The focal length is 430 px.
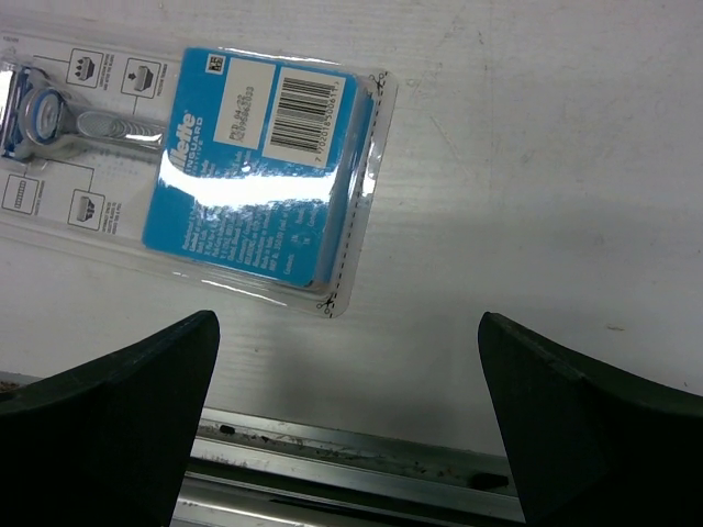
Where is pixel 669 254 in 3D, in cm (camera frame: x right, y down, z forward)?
(11.9, -0.3, 15.9)

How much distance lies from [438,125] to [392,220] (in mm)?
42

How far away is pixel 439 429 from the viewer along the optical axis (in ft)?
0.565

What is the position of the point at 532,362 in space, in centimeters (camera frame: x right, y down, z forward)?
(4.4, 2.5, 10.5)

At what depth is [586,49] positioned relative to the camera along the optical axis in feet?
0.538

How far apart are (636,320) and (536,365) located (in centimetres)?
8.7

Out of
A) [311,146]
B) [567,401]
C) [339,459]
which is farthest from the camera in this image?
[339,459]

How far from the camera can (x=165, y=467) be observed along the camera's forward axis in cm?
10.9

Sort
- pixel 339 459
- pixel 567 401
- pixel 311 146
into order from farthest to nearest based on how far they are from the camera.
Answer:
1. pixel 339 459
2. pixel 311 146
3. pixel 567 401

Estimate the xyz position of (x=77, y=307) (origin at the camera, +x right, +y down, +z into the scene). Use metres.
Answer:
(-0.124, 0.021, 0.196)

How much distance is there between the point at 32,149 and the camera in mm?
188

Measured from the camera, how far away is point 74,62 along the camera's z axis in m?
0.196

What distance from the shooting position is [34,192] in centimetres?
19.9

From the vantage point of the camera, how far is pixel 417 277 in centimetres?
17.3

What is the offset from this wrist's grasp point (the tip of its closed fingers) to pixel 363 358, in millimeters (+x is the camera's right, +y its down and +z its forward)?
(9, 21, 27)

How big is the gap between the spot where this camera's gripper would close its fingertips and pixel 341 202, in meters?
0.044

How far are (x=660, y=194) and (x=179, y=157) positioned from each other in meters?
0.182

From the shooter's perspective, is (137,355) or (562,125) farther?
(562,125)

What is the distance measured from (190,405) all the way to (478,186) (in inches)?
5.06

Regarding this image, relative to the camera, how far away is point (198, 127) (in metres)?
0.163

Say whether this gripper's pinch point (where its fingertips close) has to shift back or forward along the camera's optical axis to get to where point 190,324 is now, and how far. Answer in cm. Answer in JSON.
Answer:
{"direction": "back", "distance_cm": 2.0}

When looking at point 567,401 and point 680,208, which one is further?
point 680,208

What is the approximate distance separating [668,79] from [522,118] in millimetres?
54

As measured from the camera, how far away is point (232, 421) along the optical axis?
0.187 metres

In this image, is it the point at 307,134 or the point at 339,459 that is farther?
the point at 339,459

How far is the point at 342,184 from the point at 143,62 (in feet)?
0.366

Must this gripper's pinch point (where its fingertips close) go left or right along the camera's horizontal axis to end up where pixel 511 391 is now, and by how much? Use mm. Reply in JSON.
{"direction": "right", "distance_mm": 48}
